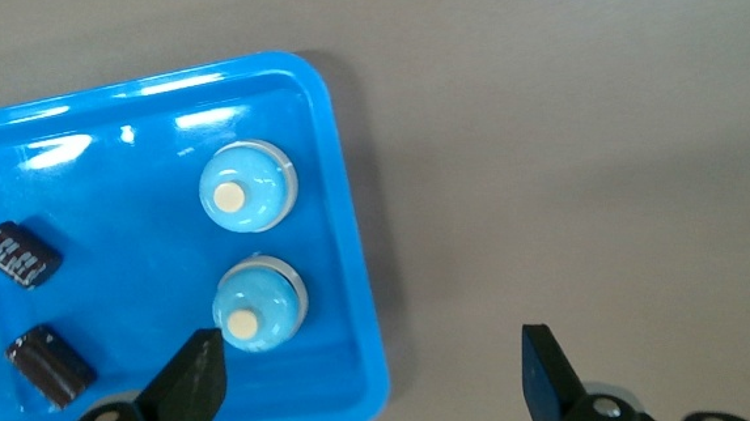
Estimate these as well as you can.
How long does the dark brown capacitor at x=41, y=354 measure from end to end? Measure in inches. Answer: Approximately 2.2 inches
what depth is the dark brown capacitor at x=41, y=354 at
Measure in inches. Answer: Approximately 14.2 inches
